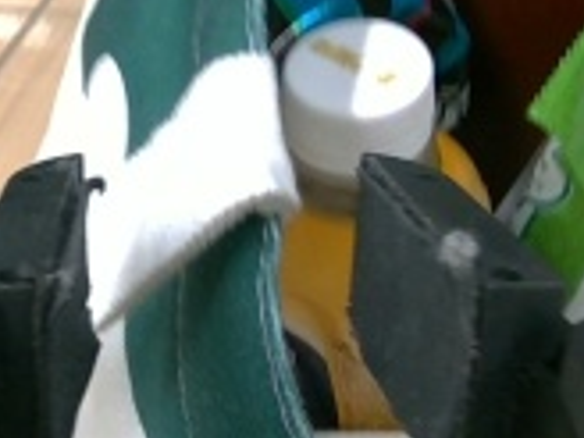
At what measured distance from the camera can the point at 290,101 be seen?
0.515 ft

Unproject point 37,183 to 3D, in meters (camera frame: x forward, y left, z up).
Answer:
(0.091, 0.031, 0.004)

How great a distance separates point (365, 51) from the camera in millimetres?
161

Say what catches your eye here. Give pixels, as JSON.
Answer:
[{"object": "green-and-white strap", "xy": [201, 268]}, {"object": "capped bottle", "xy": [350, 176]}]

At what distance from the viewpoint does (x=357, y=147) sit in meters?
0.16

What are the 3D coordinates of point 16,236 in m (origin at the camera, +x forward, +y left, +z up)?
(0.079, 0.029, -0.002)

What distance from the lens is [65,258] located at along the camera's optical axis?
0.08 m

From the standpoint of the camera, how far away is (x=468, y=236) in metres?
0.09

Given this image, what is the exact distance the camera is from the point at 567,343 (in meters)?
0.07

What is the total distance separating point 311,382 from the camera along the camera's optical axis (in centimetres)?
21.5

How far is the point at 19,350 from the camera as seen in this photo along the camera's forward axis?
0.236 ft
